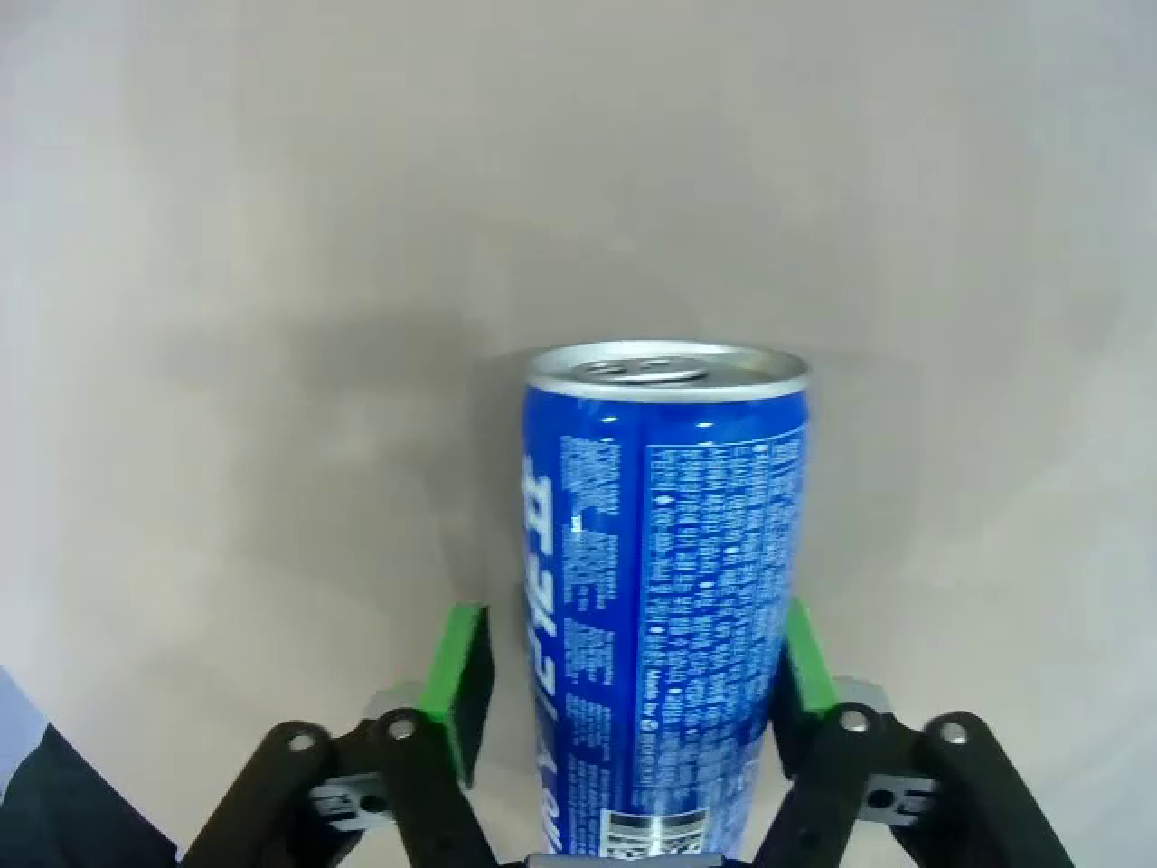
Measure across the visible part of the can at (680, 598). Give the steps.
Physical span ≈ 4.8 cm
Edges: (525, 598), (789, 598)
Span in the image = 789 - 525 = 264 px
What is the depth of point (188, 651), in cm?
17.3
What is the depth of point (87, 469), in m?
0.157
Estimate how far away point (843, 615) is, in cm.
15.6
